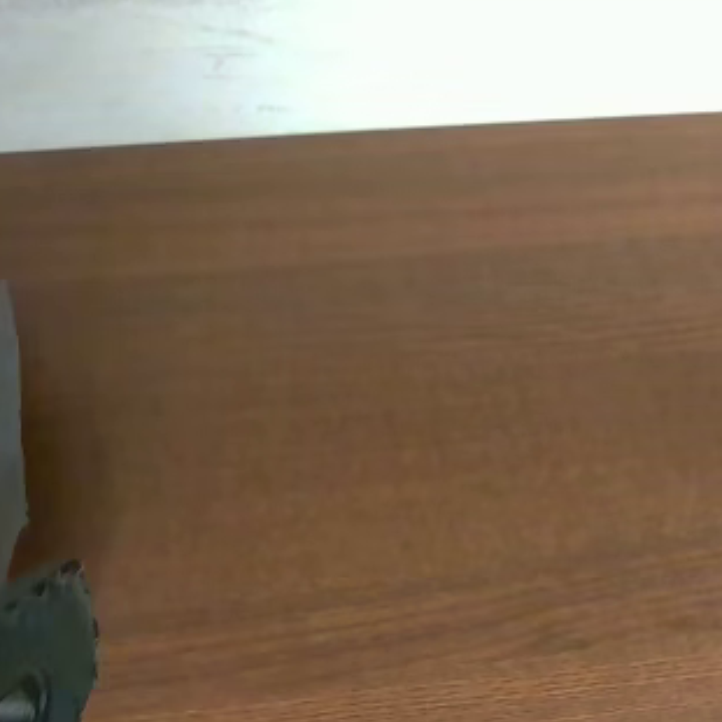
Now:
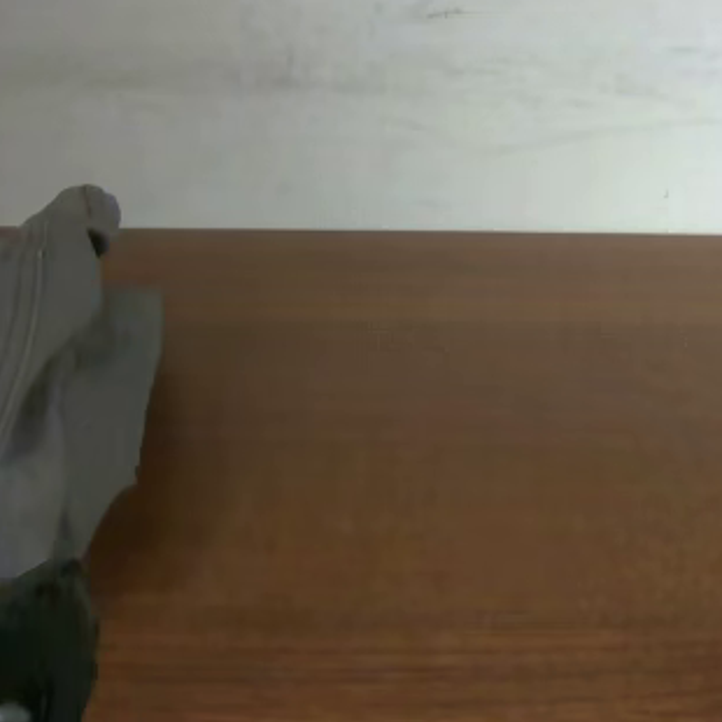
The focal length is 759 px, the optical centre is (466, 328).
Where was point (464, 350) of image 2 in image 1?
[318, 300]
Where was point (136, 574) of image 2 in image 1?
hidden
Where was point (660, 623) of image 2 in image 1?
[489, 578]
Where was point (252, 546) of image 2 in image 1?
[147, 550]
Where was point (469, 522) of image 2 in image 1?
[333, 501]
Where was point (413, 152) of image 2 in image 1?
[244, 60]
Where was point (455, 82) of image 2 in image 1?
out of view
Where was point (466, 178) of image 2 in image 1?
[305, 82]
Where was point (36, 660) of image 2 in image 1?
on the gripper
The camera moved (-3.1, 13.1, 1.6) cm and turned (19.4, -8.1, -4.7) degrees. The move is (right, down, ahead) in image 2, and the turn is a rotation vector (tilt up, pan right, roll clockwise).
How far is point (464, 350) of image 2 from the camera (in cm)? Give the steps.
Same point in image 1: (318, 300)
Lens distortion: small
With the camera's turn undone = (318, 300) rotated by (-19.4, 8.1, 4.7) degrees = (416, 554)
Parallax in y = 554 − 350 = 204 px
Pixels from centre = 554 − 328 = 226 px
Depth = (focal length × move down − pixels from centre × move ahead) ÷ parallax = (759 × 13.1 − 226 × 1.6) ÷ 204 = (9942.9 − 361.6) ÷ 204 = 9581.3 ÷ 204 = 47.0 cm
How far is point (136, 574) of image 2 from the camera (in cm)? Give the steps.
Same point in image 1: hidden, so can't triangulate
Estimated depth ≈ 31.6 cm
